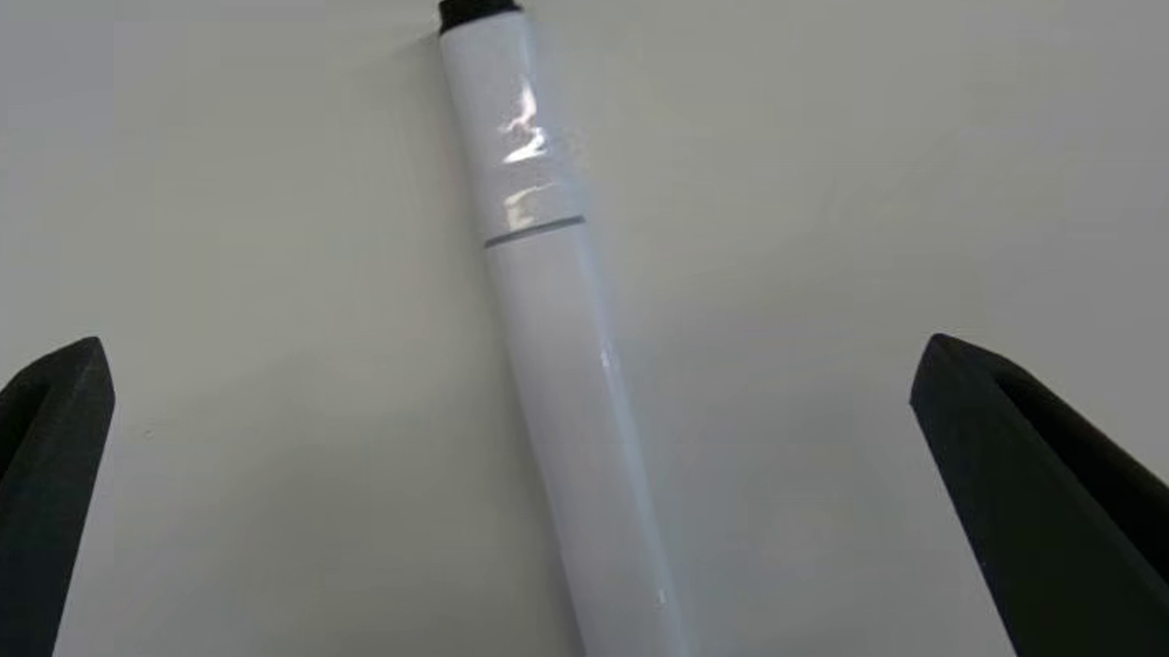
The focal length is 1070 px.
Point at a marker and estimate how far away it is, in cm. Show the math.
Position in the image: (530, 203)
Edges: (544, 482), (640, 459)
Apparent size = √((640 - 544)² + (482 - 459)²) = 99 px
Physical size ≈ 1.6 cm
Depth = focal length · physical size / apparent size = 1070 · 1.6 / 99 = 17.3 cm
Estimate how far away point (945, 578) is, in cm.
17.3
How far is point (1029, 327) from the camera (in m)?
0.17
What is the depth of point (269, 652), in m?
0.18
